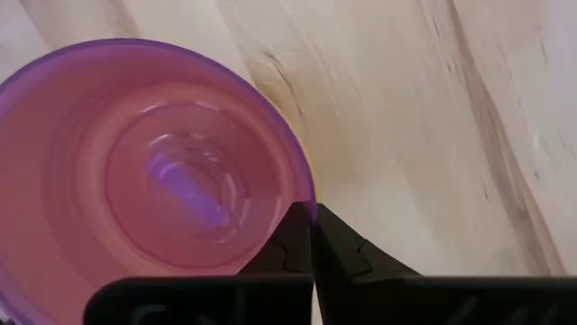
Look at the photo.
At what distance from the camera does the purple bowl located at (154, 190) appear? In millimeters, please. Answer: 135mm
At what distance from the camera does point (441, 106) appear? In millimeters, please. Answer: 132mm
At what distance from the camera does point (89, 212) appear? In millimeters, please. Answer: 129mm
At what distance from the camera does point (391, 121) appear? In millimeters, please. Answer: 137mm
